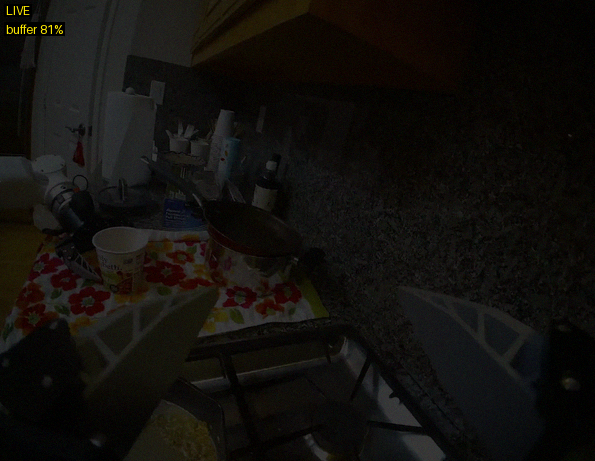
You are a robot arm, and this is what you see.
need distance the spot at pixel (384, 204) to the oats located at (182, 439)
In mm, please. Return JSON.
{"result_mm": 470}
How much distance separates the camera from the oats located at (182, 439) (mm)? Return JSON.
{"result_mm": 211}
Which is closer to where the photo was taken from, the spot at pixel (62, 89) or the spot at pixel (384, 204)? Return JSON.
{"result": "spot at pixel (384, 204)"}
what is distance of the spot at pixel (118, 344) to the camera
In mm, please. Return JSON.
{"result_mm": 71}
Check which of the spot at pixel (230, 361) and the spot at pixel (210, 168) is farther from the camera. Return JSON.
{"result": "spot at pixel (210, 168)"}
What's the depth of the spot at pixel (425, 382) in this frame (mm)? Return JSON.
{"result_mm": 415}
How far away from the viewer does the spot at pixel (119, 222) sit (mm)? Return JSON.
{"result_mm": 638}
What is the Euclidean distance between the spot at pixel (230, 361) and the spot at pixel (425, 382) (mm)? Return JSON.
{"result_mm": 319}
